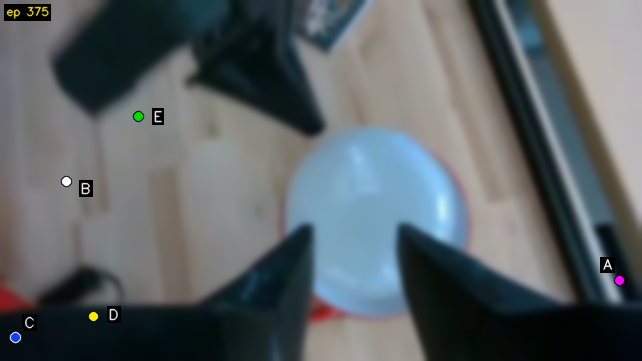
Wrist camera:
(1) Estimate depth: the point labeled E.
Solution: 36.4 centimetres.
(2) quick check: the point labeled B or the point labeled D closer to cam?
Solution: The point labeled D.
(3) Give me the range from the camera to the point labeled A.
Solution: 32.6 centimetres.
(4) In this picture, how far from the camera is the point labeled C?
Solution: 3.6 centimetres.
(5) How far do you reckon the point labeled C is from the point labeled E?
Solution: 38.4 centimetres.
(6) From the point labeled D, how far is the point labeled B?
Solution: 40.9 centimetres.
